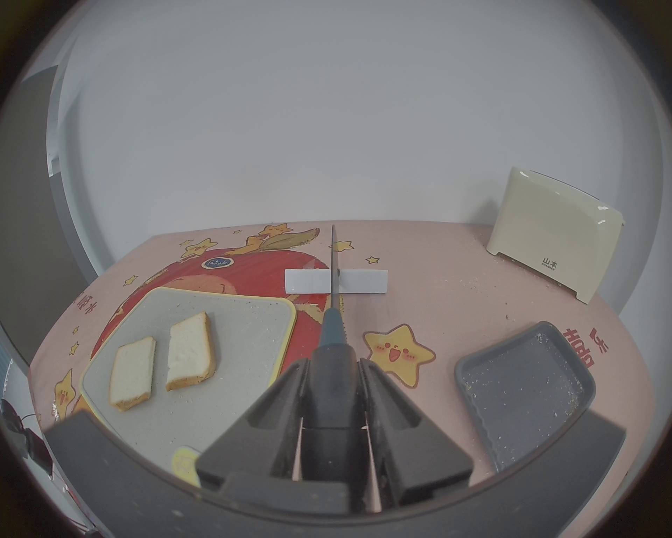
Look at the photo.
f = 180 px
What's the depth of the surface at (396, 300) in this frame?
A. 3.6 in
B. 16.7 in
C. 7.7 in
C

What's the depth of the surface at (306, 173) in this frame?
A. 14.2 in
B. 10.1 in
A

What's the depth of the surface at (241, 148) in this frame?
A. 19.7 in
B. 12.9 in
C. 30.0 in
B

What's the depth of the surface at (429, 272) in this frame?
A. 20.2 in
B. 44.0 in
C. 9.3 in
C

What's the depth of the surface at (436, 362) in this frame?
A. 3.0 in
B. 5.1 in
B

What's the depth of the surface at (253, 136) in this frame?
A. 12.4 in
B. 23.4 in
A

